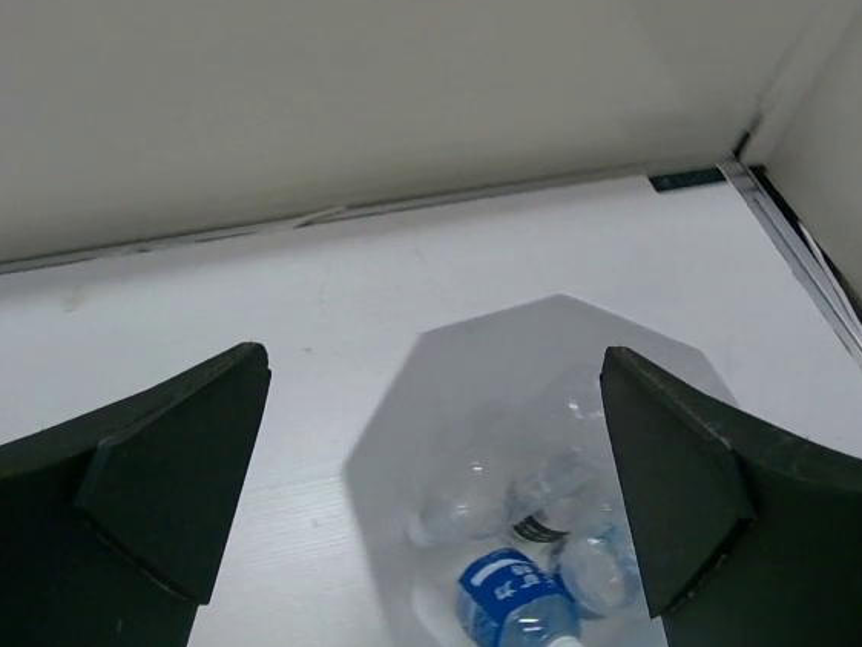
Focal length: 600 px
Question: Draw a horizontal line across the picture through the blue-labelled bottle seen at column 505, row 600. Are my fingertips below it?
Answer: no

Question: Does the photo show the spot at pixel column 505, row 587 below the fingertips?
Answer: yes

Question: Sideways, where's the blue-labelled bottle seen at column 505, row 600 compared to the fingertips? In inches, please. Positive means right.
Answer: 1.5

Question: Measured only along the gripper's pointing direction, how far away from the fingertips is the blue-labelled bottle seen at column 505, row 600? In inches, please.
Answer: 0.3

